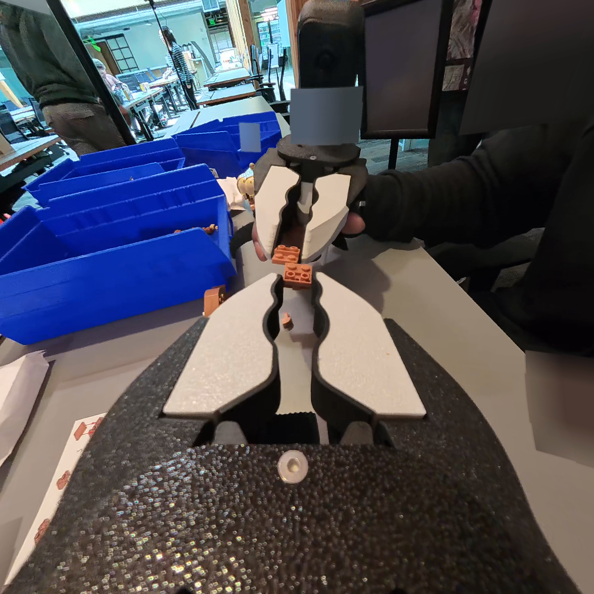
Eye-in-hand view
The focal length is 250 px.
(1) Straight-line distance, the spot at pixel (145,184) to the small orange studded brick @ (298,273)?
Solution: 384 millimeters
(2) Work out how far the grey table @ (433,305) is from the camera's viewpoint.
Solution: 268 millimeters
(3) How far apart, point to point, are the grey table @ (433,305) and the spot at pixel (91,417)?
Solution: 356 millimeters
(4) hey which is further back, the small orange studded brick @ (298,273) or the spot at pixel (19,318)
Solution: The spot at pixel (19,318)
